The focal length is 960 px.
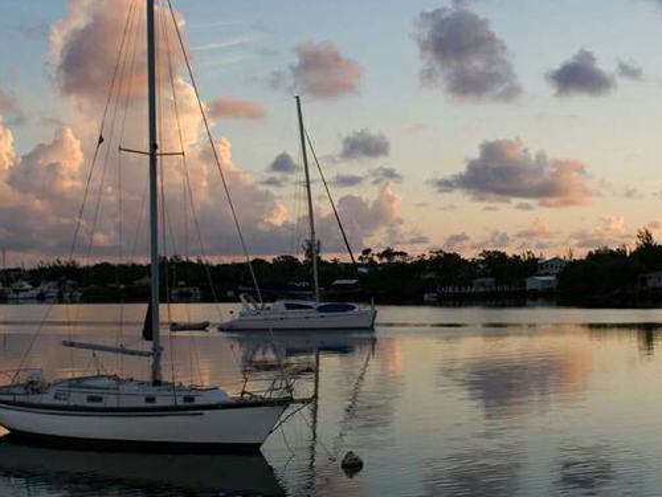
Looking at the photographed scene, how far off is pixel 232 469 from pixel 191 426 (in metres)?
2.14

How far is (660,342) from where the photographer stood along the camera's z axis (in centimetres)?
7312

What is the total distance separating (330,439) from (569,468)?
8424 millimetres

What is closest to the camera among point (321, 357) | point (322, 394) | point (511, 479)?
point (511, 479)

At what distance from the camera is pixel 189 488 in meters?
25.4

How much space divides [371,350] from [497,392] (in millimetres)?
26351

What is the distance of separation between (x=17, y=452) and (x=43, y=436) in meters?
0.91

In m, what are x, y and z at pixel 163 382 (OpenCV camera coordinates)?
(-5.35, 4.28, 30.83)

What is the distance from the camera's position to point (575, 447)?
1190 inches

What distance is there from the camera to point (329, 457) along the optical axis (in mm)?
28849

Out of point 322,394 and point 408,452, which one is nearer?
point 408,452

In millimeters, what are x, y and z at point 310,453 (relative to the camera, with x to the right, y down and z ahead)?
(-630, 6347, 29632)

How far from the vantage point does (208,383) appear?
47404 mm

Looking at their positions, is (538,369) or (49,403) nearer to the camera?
(49,403)

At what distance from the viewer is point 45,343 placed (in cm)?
7967

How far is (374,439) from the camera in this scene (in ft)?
104

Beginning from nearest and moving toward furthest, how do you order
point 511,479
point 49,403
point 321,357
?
point 511,479 → point 49,403 → point 321,357

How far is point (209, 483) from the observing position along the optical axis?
1019 inches

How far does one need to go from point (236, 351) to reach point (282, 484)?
1767 inches

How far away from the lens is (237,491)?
82.1 ft

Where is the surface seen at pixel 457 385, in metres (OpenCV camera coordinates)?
(6.22, 6.71, 46.92)

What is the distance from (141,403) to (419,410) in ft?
44.1
